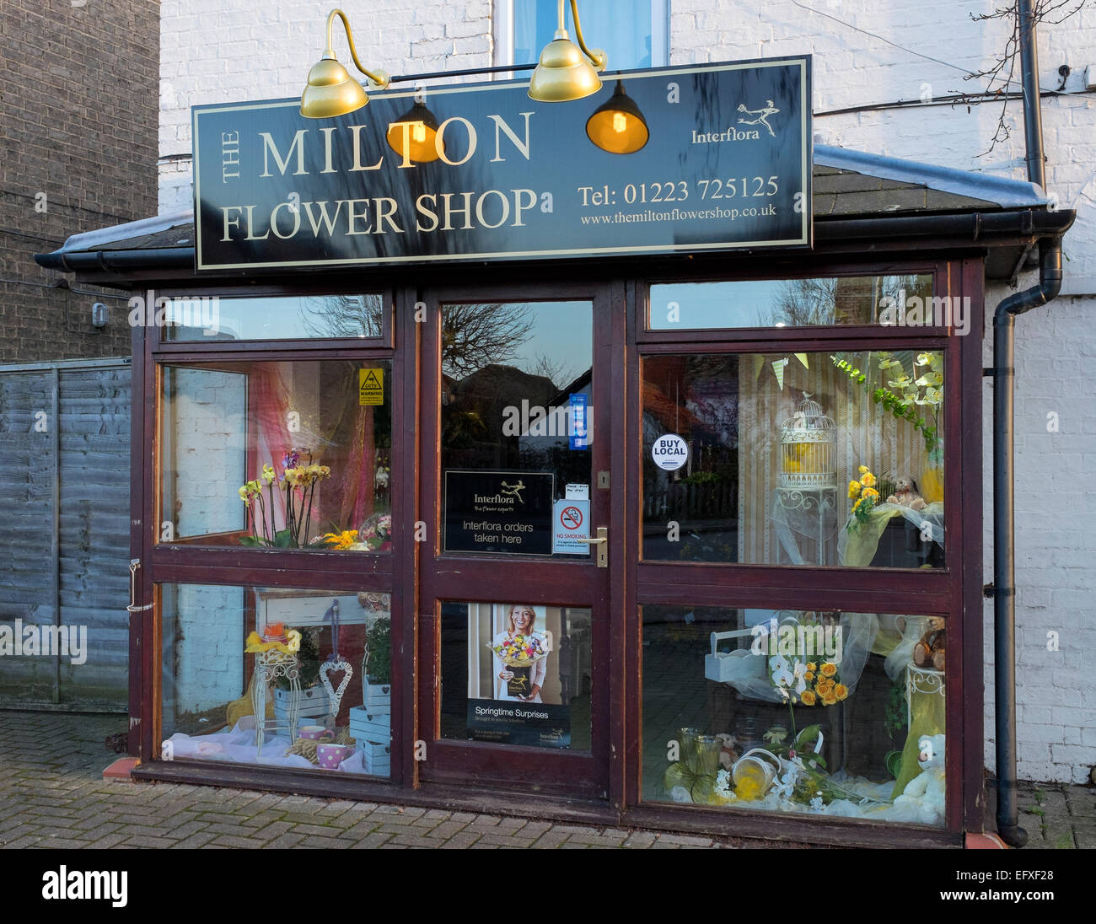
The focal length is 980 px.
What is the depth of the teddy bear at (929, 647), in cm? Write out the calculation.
Opposite edges: (930, 617), (928, 668)
Physical size: about 23.3 cm
Size in pixels = sqrt((930 - 928)^2 + (668 - 617)^2) = 51 px
Depth = focal length * physical size / size in pixels = 980 * 23.3 / 51 = 447.7 cm
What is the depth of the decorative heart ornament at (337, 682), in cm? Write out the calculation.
Opposite edges: (349, 662), (330, 714)
Physical size: about 29.8 cm
Size in pixels = sqrt((349 - 330)^2 + (714 - 662)^2) = 55 px
Depth = focal length * physical size / size in pixels = 980 * 29.8 / 55 = 531.0 cm
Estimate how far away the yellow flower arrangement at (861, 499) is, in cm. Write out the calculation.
Opposite edges: (859, 466), (866, 522)
Physical size: about 27.0 cm
Size in pixels = sqrt((866 - 859)^2 + (522 - 466)^2) = 56 px
Depth = focal length * physical size / size in pixels = 980 * 27.0 / 56 = 472.5 cm
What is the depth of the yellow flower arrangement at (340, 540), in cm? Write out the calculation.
Opposite edges: (322, 542), (358, 538)
Physical size: about 19.5 cm
Size in pixels = sqrt((358 - 322)^2 + (542 - 538)^2) = 36 px
Depth = focal length * physical size / size in pixels = 980 * 19.5 / 36 = 530.8 cm
